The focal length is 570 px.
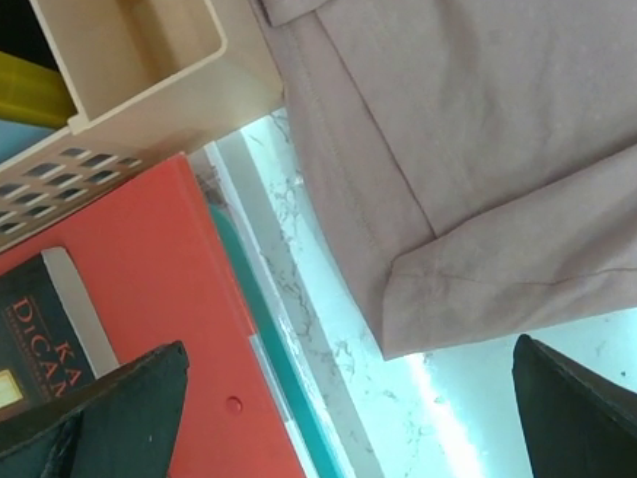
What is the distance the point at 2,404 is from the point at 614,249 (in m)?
0.314

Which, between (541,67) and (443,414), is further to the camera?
(443,414)

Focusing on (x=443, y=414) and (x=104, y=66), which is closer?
(x=104, y=66)

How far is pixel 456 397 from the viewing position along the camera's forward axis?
0.922ft

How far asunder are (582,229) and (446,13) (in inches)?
4.65

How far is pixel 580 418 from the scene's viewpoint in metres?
0.100

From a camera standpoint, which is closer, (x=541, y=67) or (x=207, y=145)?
(x=541, y=67)

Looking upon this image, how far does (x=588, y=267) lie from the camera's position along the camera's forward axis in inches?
10.10

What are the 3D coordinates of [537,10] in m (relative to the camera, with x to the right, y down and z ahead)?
(0.100, -0.104, 0.261)

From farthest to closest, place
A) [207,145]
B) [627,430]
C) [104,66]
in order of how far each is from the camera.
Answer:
1. [207,145]
2. [104,66]
3. [627,430]

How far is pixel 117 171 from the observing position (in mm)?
293

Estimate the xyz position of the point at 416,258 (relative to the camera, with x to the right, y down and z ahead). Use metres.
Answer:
(0.048, 0.010, 0.278)

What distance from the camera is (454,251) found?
0.897 feet

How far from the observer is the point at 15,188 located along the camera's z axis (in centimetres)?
26.1

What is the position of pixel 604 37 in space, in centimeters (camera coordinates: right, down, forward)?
(12.8, -9.1, 25.5)

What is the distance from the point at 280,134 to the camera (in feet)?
0.978

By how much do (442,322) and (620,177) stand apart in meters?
0.103

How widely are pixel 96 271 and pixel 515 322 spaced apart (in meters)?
0.206

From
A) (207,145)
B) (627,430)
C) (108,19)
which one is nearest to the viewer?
(627,430)

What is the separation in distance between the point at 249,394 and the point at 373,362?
0.069 meters

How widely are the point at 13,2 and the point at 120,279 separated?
0.403ft

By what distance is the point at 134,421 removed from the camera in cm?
11.4

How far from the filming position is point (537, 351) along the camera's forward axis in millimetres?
127
